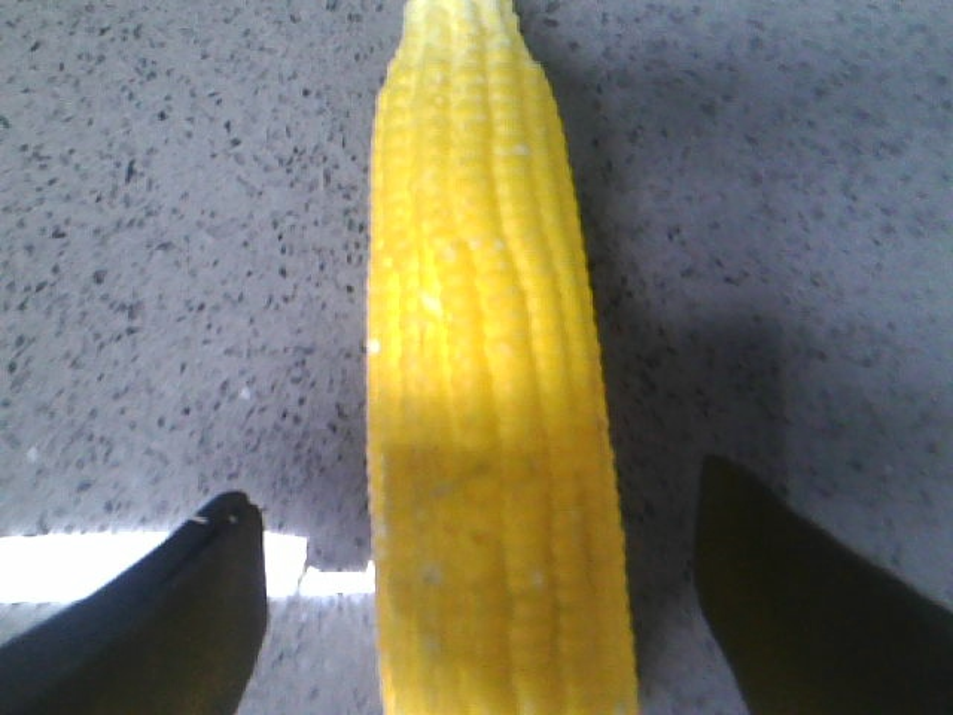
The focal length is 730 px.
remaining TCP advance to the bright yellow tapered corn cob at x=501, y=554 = 0.012 metres
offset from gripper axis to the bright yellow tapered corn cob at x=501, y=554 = 0.002 metres to the right, 0.012 metres down
